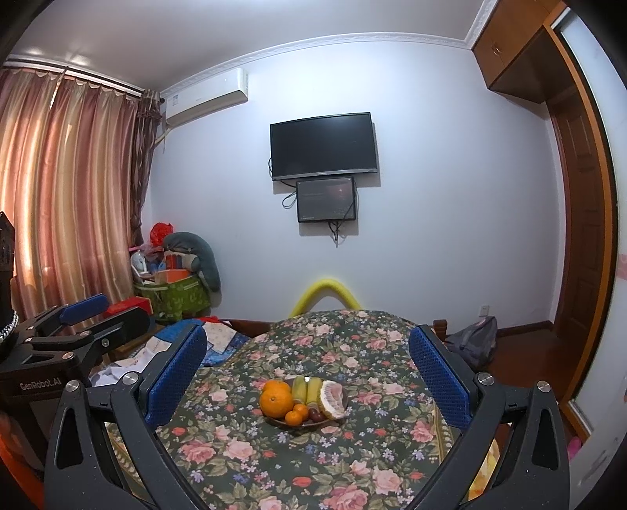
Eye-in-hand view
The spot at (351, 301) lies at roughly 1.69 meters from the camera.
Looking at the spot at (333, 458) and the spot at (188, 86), the one further back is the spot at (188, 86).
In this image, the depth of the spot at (279, 142) is roughly 1.58 meters.
